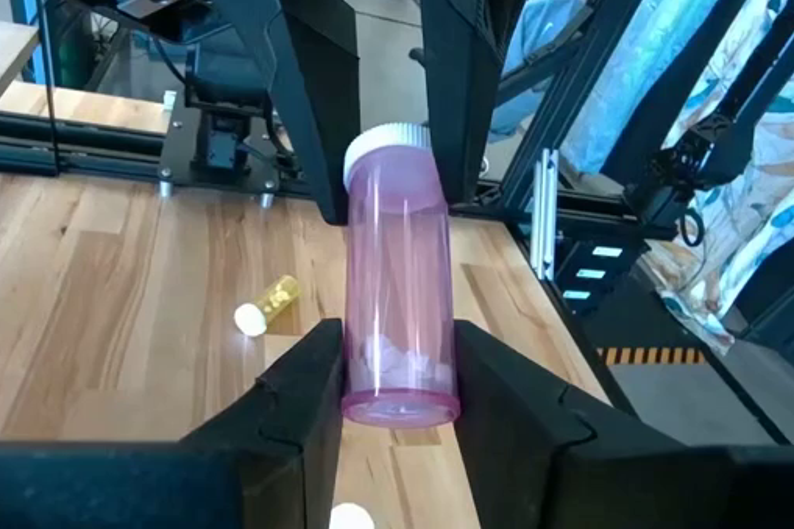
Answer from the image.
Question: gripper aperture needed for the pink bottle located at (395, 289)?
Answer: 0.021 m

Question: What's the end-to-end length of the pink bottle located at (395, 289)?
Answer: 0.064 m

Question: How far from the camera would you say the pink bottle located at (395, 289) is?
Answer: 0.096 m

